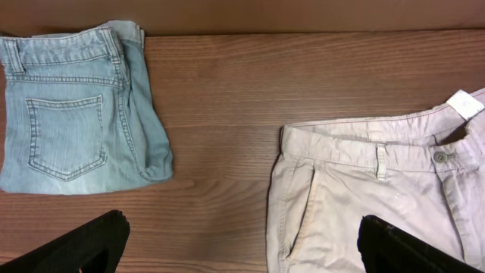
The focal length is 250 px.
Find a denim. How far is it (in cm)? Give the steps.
Pixel: (86, 140)
Edge pixels: (66, 34), (89, 194)
Apparent span = sqrt((89 - 66)^2 + (194 - 34)^2) = 162 px
Real span: about 24.7 cm
Distance from the camera = focal length * real span / apparent span = 250 * 24.7 / 162 = 38.1 cm
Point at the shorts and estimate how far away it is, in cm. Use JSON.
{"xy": [392, 167], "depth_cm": 38.3}
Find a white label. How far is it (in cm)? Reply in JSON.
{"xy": [462, 101], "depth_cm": 39.1}
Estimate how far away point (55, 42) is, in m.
0.37
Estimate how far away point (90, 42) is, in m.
0.36
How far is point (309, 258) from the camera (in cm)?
36.9
